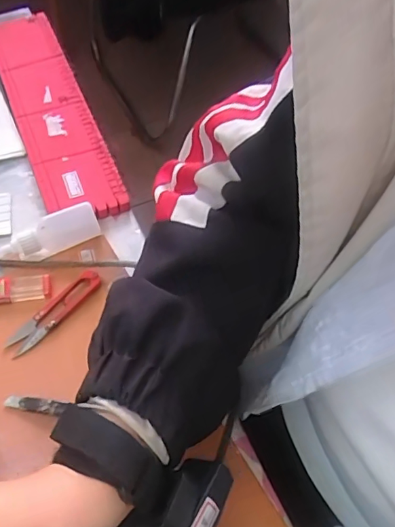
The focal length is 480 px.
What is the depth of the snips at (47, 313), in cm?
42.4
